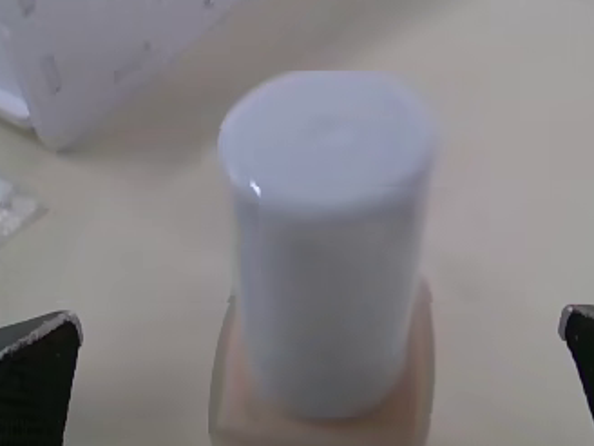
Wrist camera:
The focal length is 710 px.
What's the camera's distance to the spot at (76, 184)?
224 mm
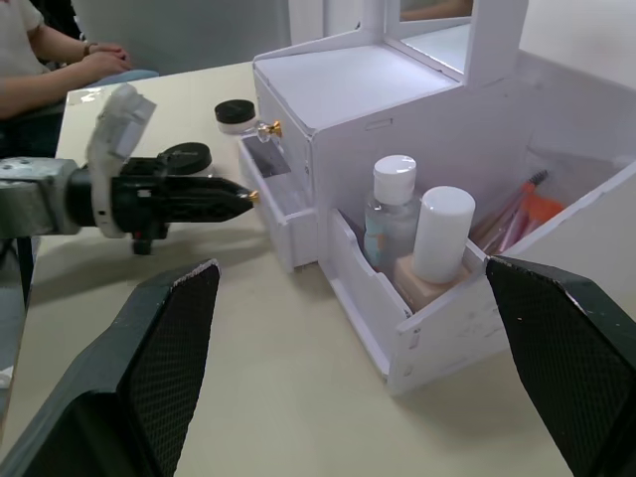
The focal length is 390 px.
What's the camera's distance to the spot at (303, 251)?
298 mm
